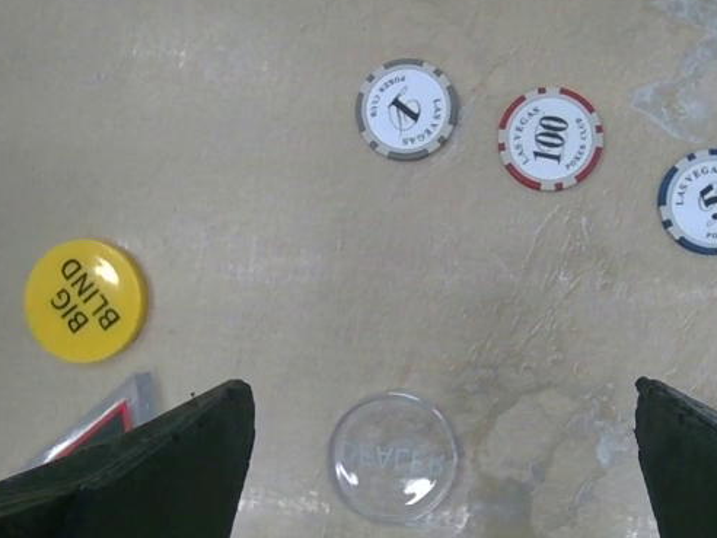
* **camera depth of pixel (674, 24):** 9.1 inches
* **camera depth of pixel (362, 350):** 9.8 inches
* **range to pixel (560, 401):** 9.1 inches
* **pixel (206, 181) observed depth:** 10.6 inches
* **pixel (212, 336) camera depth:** 10.4 inches
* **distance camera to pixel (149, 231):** 10.7 inches
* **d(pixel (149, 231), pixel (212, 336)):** 2.0 inches
